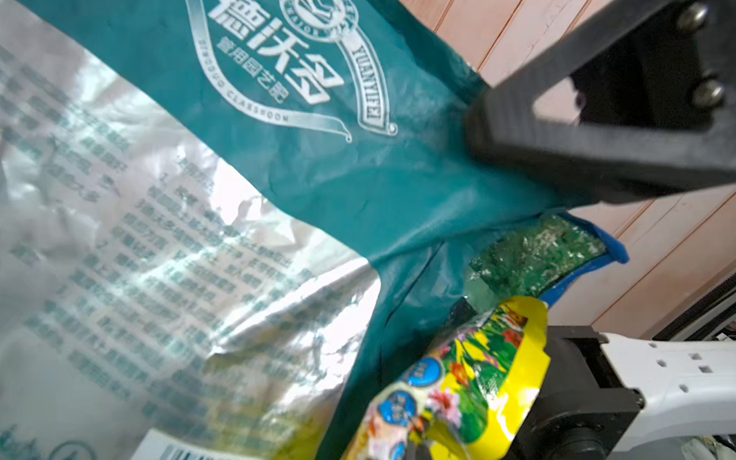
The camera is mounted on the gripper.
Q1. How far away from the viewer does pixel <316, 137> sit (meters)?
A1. about 0.111 m

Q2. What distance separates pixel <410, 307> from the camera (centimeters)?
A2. about 11.1 cm

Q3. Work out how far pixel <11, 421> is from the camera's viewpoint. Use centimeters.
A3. about 7.9 cm

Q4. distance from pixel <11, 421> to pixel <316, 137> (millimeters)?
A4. about 86 mm

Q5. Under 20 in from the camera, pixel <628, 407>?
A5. yes

